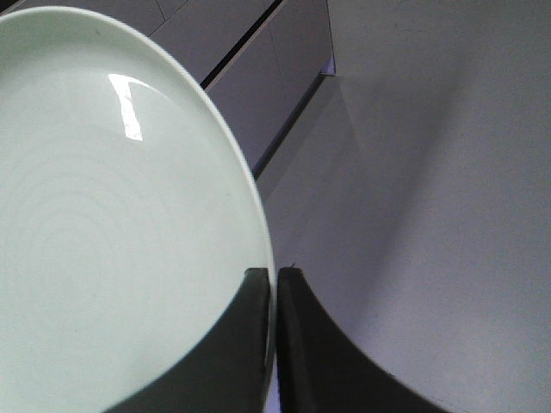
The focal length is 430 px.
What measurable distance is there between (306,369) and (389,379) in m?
0.013

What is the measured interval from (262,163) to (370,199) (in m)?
0.390

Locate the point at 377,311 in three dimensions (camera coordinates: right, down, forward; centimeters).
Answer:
(26.3, 30.9, 109.5)

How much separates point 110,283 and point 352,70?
6.042 feet

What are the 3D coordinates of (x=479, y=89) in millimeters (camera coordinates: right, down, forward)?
(758, -379, 1584)

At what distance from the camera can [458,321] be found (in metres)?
1.031

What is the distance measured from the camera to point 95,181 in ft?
0.568

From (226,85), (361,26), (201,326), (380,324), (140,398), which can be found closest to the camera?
(140,398)

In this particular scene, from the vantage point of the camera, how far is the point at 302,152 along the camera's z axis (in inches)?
62.31

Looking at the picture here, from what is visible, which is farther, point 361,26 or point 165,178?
point 361,26

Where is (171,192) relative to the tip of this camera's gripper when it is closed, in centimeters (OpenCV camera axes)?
(-4.0, -3.0, 4.3)

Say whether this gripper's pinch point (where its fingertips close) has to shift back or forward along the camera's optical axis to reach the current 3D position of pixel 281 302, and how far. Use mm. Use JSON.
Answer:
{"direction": "back", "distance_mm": 22}

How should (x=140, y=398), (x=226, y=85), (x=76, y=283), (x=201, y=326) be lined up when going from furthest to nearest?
1. (x=226, y=85)
2. (x=76, y=283)
3. (x=201, y=326)
4. (x=140, y=398)

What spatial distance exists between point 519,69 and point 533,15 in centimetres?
40.1

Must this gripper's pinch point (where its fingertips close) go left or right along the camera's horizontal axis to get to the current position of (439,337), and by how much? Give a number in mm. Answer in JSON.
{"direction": "right", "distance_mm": 391}

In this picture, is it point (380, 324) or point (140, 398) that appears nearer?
point (140, 398)

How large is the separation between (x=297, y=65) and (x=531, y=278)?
98.4cm

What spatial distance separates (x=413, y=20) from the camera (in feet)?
6.675

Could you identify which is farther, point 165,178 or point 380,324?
point 380,324

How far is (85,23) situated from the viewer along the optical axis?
16.4cm

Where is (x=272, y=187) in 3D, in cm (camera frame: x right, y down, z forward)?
(-0.9, -1.5, 149.9)

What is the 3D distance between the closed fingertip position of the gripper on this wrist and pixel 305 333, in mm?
39

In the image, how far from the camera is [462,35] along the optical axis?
184.5 cm

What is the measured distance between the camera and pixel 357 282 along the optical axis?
1.163 metres

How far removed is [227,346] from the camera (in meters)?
0.077

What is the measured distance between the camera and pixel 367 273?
117.6 centimetres

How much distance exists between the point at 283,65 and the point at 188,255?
4.449 ft
